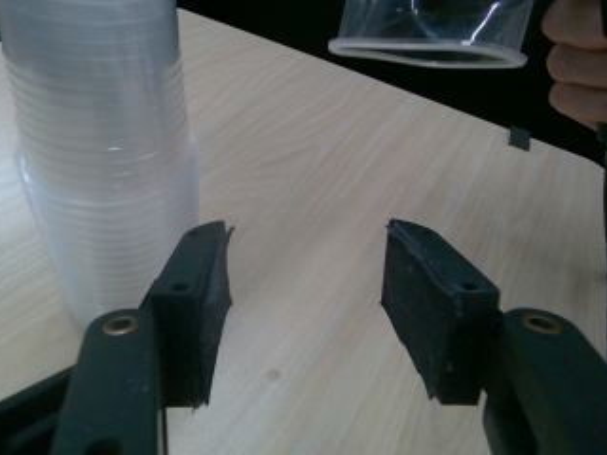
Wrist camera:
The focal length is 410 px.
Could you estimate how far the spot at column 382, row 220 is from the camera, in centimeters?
31.1cm
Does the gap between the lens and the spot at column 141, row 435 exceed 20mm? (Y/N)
Y
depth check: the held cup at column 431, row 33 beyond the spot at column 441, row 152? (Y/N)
N
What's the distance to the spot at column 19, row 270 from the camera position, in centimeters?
21.8cm
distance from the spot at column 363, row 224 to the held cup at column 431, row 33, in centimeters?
18.1cm
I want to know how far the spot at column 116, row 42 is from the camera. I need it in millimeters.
118mm
